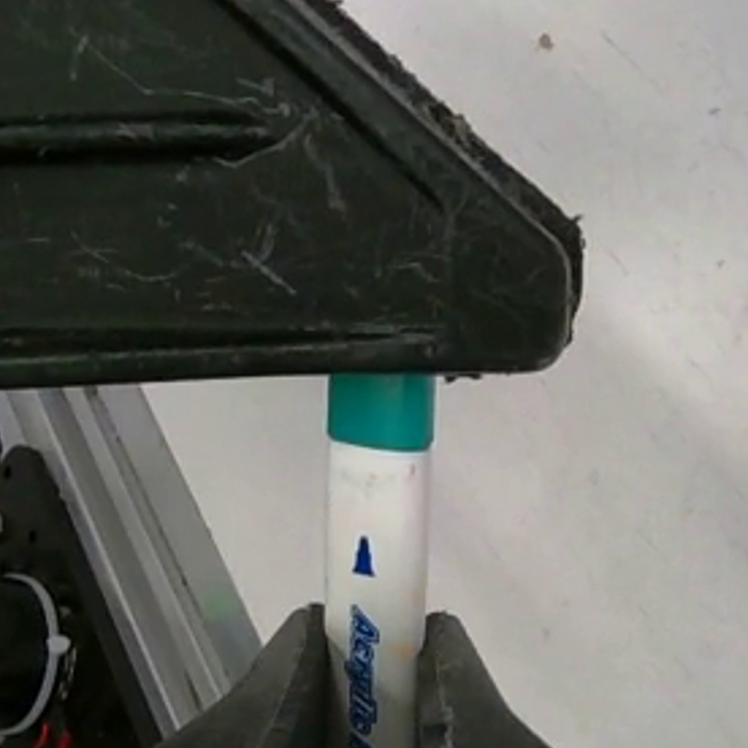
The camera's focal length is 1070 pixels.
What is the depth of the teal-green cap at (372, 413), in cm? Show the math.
Actual size: about 1.2 cm
Edges: (329, 413), (432, 413)
Apparent size = 432 - 329 = 103 px
Distance from the camera = focal length * actual size / apparent size = 1070 * 1.2 / 103 = 12.5 cm
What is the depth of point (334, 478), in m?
0.129
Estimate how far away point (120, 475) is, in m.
0.462
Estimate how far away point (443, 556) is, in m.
0.338
